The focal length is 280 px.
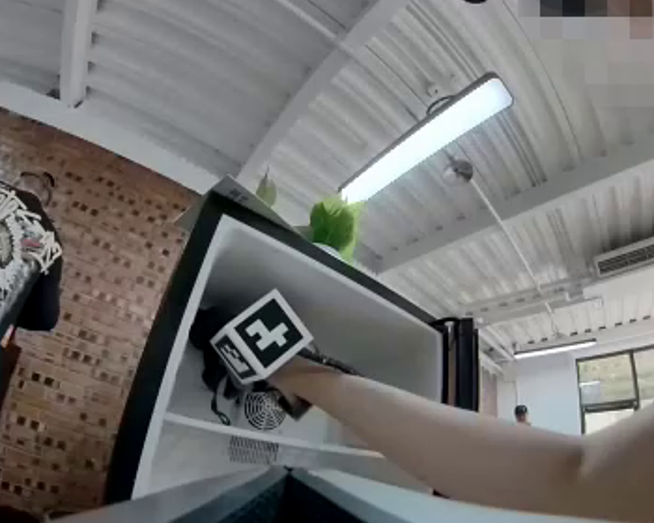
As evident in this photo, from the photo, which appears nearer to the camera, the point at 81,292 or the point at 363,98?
the point at 81,292

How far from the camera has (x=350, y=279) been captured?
353 mm

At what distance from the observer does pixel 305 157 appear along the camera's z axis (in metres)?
2.228

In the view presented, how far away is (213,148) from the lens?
7.071 feet

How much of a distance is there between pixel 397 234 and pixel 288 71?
1.710m

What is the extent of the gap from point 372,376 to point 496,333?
13.639 feet

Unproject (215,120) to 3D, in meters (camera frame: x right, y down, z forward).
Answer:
(-0.770, -1.065, 1.959)

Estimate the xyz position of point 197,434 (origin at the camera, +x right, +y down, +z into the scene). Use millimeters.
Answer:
(-191, 252, 338)

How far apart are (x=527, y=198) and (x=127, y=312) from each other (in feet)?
9.640

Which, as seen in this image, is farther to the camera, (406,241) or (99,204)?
(406,241)

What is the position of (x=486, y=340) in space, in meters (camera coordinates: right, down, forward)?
(2.290, 1.023, 3.716)

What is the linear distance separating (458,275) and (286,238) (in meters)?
3.221

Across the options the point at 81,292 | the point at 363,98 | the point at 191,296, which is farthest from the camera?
the point at 363,98

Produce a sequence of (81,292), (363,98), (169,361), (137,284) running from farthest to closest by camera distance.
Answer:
(363,98) → (137,284) → (81,292) → (169,361)

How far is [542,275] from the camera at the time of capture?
9.464ft

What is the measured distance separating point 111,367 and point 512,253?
11.445 ft

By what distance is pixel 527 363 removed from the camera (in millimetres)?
3737

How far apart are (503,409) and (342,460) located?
4.535 m

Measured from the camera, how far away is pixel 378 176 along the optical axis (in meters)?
1.794

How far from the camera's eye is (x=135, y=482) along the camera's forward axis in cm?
13.3

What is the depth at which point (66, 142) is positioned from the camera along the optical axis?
1501mm

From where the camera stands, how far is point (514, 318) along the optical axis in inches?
129.25

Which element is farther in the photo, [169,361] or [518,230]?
[518,230]
